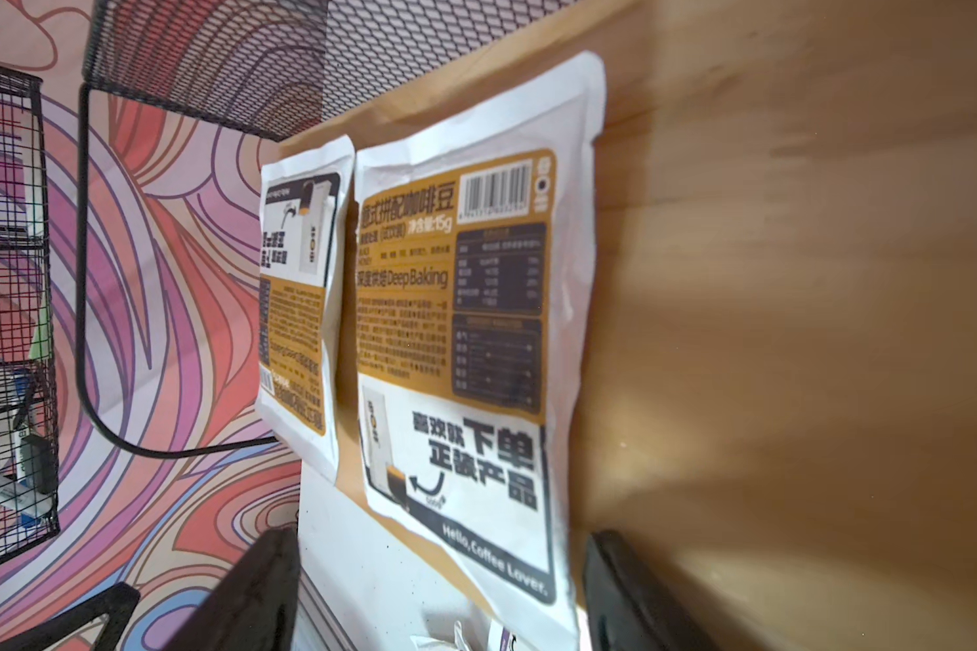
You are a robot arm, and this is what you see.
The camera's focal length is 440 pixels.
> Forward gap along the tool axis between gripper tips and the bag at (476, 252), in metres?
Approximately 0.040 m.
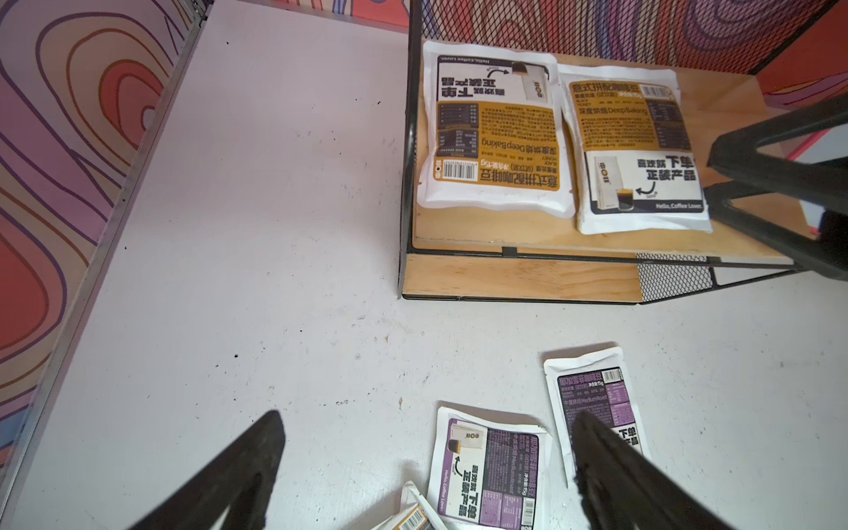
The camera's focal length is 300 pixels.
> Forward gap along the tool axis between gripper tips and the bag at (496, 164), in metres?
Approximately 0.127 m.
